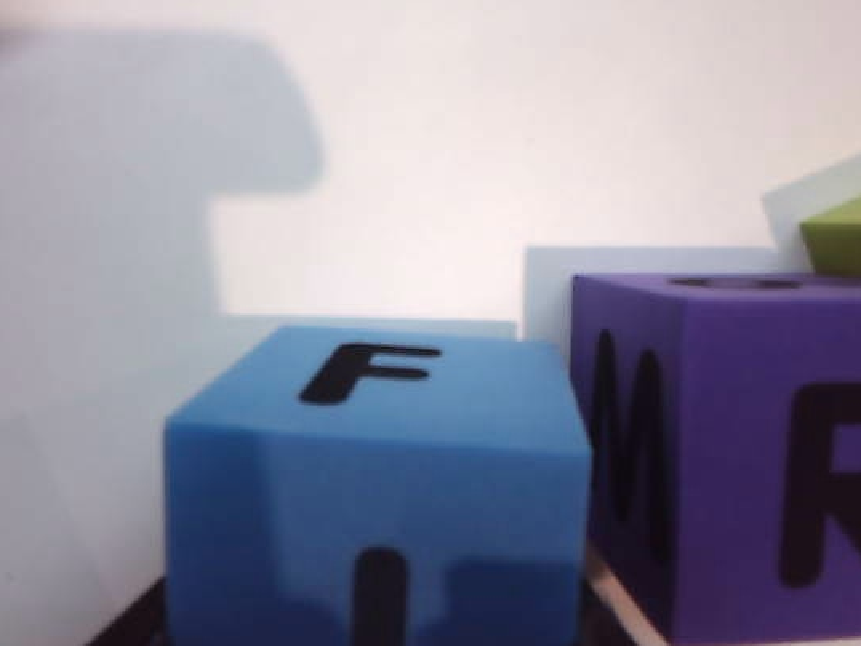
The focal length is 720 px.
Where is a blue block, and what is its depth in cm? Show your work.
Pixel: (376, 491)
Edges: (167, 507), (584, 507)
Span in pixels = 584 - 167 = 417 px
Real span ~ 4.8 cm
Distance from the camera = focal length * real span / span in pixels = 720 * 4.8 / 417 = 8.3 cm
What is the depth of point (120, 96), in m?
0.131
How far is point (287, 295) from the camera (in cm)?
14.0
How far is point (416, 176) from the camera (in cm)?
14.0
